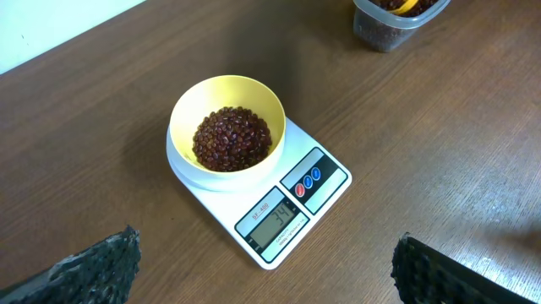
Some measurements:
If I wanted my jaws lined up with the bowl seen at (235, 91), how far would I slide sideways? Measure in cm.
left 4.2 centimeters
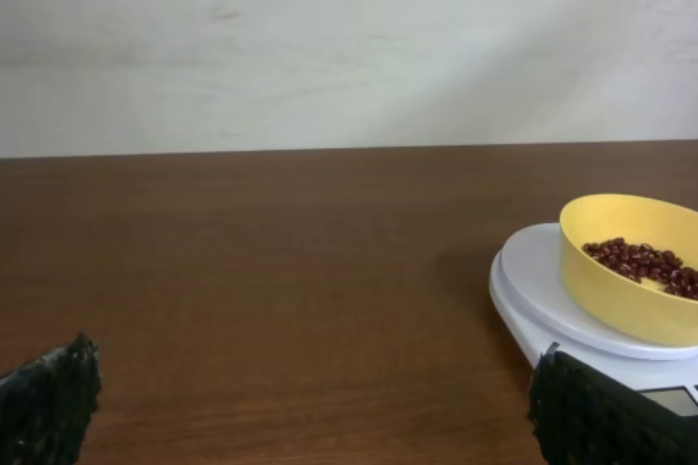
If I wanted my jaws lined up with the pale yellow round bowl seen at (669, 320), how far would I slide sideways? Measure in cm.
right 19.4 centimeters
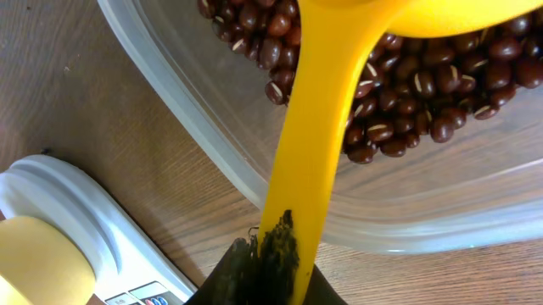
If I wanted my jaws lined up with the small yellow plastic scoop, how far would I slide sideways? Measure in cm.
right 1.9 centimeters
